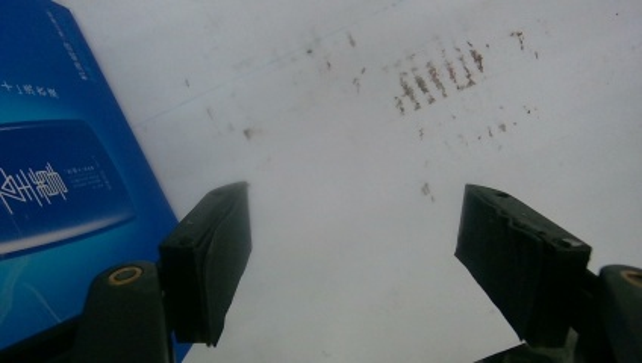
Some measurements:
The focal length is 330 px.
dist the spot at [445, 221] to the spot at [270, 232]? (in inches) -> 5.6 inches
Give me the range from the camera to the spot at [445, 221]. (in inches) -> 10.4 inches
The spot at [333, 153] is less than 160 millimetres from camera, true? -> no
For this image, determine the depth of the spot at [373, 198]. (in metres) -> 0.260 metres
